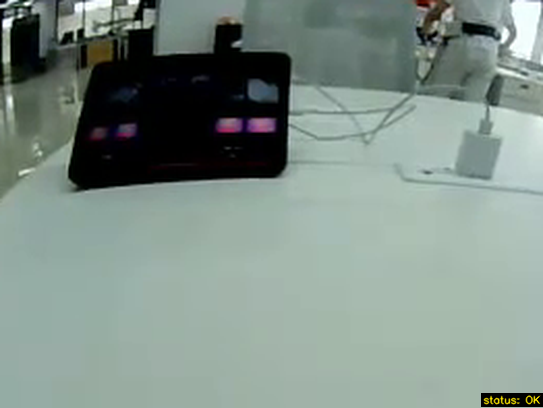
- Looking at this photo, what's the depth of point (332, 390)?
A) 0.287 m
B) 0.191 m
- B)
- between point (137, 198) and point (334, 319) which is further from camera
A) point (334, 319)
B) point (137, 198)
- B)
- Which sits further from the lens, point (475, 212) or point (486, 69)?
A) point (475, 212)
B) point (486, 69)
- B)
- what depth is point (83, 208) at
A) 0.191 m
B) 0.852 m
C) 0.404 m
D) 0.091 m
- C)
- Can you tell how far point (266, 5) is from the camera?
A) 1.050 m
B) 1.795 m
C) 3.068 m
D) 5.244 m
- A)
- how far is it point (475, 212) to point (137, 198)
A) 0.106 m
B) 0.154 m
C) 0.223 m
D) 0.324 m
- D)
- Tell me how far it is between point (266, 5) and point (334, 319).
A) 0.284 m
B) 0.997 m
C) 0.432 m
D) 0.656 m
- B)
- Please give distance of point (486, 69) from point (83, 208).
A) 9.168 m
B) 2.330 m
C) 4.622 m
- B)
